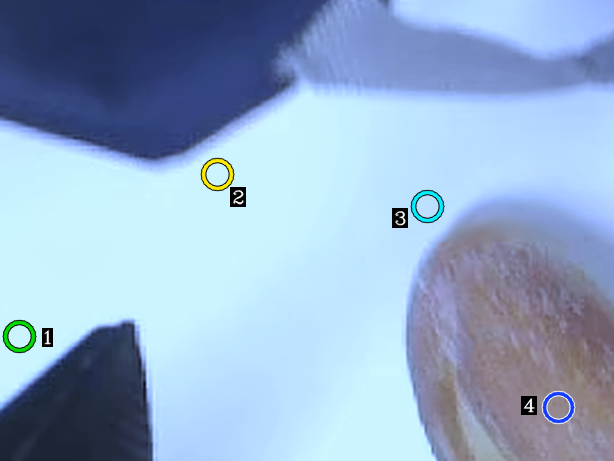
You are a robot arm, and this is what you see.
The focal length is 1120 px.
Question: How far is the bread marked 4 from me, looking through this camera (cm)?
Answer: 28.7

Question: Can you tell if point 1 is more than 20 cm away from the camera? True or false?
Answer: true

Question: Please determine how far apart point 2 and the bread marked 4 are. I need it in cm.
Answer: 14.1

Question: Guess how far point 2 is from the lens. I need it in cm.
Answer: 37.0

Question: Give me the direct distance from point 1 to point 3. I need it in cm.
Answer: 14.6

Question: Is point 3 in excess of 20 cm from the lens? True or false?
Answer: true

